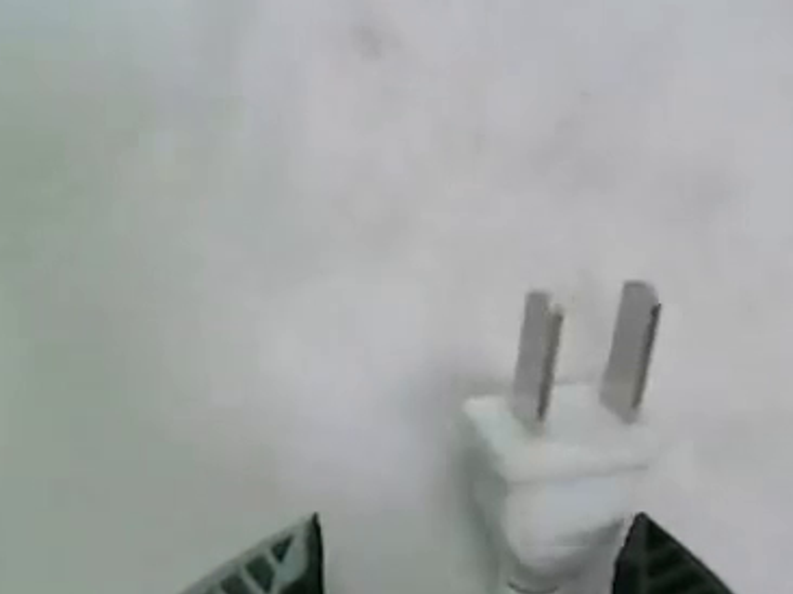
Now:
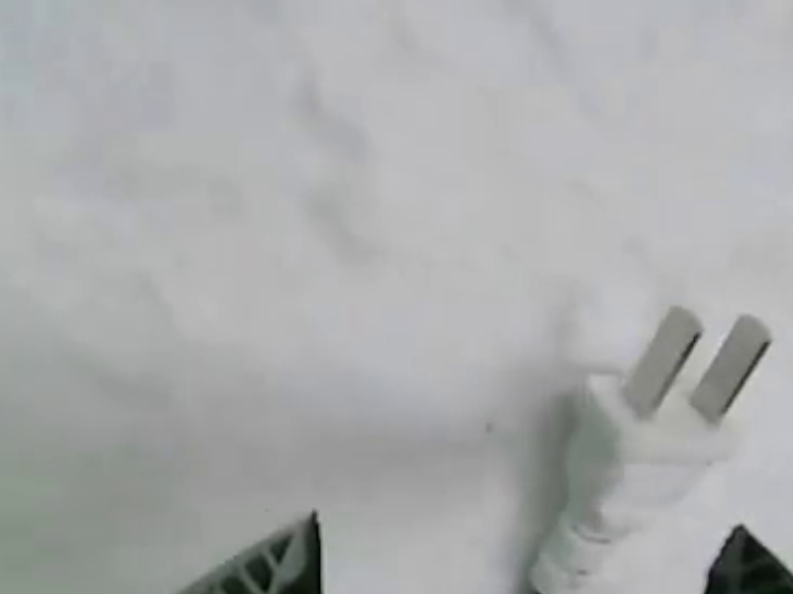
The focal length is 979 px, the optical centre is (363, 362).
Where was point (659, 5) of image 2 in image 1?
out of view
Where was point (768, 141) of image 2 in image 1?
out of view
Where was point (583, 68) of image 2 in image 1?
out of view
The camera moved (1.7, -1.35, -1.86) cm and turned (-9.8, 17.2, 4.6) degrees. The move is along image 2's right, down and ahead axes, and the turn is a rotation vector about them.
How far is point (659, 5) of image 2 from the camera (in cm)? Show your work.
Match in image 1: out of view, so can't triangulate
Estimated depth ~ 12.7 cm
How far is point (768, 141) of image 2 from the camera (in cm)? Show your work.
Match in image 1: out of view, so can't triangulate
Estimated depth ~ 13.5 cm
